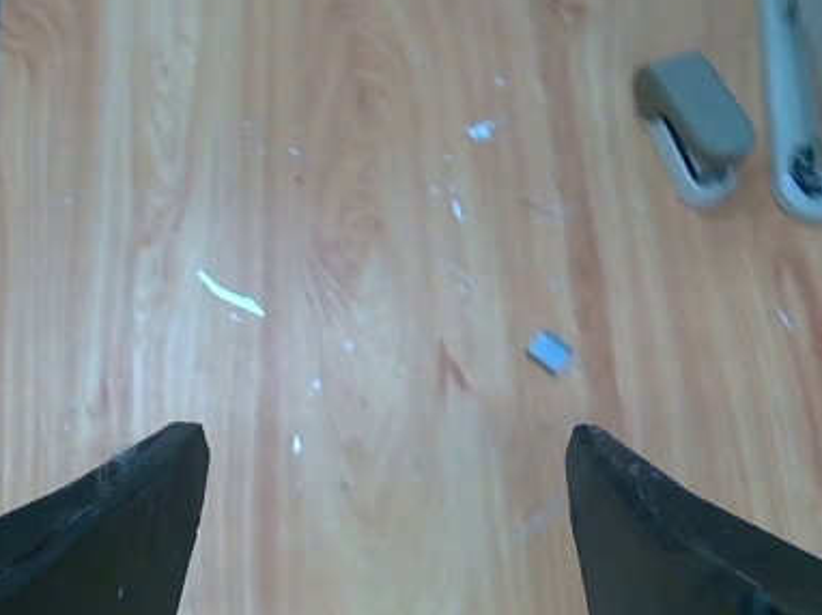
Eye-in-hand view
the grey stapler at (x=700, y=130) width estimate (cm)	4.2
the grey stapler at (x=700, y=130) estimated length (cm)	6.5
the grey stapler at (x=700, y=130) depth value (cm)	34.9
